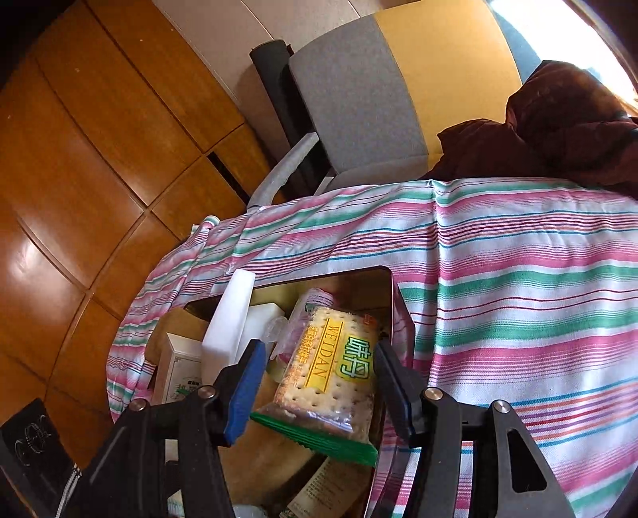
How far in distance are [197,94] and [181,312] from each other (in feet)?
3.964

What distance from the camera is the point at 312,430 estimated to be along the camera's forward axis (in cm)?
9.0

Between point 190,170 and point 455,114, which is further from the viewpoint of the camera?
point 190,170

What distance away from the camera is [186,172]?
0.875 meters

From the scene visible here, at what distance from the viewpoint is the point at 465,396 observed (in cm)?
12.5

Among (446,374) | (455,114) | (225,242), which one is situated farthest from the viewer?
(455,114)

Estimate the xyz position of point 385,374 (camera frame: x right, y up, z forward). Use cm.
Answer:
(2.9, -4.0, 9.6)

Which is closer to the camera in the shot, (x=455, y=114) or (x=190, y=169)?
(x=455, y=114)

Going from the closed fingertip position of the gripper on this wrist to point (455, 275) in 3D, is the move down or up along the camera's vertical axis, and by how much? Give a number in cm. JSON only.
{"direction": "up", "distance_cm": 4.1}

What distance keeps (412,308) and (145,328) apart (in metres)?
0.541

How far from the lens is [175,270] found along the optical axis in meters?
0.555

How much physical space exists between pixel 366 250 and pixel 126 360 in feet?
1.801

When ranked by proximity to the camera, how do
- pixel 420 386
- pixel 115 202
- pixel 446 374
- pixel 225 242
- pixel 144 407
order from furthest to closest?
pixel 115 202, pixel 225 242, pixel 446 374, pixel 420 386, pixel 144 407

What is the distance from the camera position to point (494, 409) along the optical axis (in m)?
0.061

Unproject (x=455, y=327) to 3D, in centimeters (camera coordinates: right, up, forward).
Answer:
(10.4, -3.6, 16.2)

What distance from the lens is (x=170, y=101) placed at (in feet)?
2.407

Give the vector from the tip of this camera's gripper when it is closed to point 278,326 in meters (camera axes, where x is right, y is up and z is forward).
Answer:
(-0.038, -0.007, 0.096)

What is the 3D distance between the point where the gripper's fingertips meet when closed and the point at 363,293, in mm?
67

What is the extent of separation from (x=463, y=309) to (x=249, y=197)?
44.55 inches

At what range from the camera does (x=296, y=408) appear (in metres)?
0.093

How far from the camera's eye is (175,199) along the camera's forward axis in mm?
844

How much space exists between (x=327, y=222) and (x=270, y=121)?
111.8cm

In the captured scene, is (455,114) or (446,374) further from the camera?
(455,114)

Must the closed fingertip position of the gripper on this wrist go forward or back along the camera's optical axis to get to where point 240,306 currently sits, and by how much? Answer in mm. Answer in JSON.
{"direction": "forward", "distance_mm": 49}

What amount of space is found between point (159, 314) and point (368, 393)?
0.489m

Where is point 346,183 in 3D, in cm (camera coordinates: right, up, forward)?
(9.8, 33.2, 79.8)

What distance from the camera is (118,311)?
0.649m
